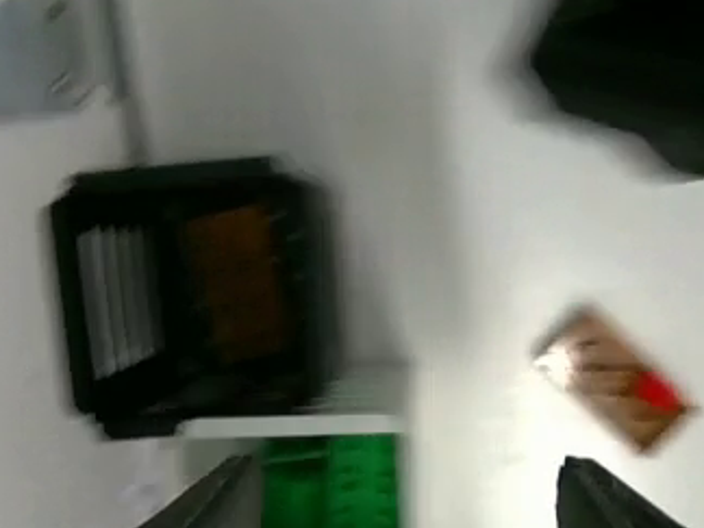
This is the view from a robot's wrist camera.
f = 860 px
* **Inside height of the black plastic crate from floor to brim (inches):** 3.8
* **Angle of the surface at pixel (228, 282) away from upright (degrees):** 80
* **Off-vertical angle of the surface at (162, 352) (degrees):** 0
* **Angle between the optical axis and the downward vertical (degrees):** 6
